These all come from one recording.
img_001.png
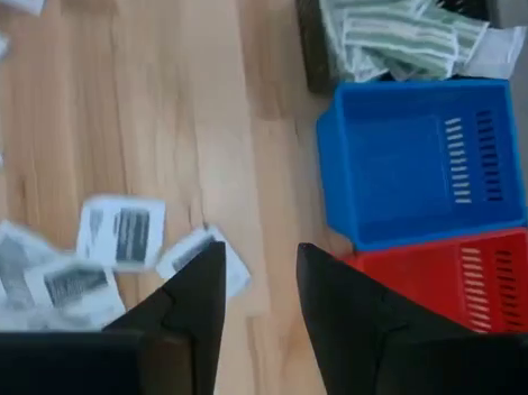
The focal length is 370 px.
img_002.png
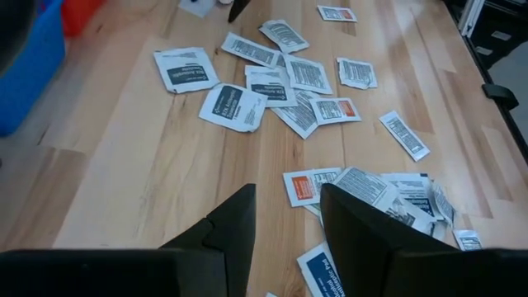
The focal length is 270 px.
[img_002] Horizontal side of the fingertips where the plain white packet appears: left
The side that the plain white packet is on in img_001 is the right.
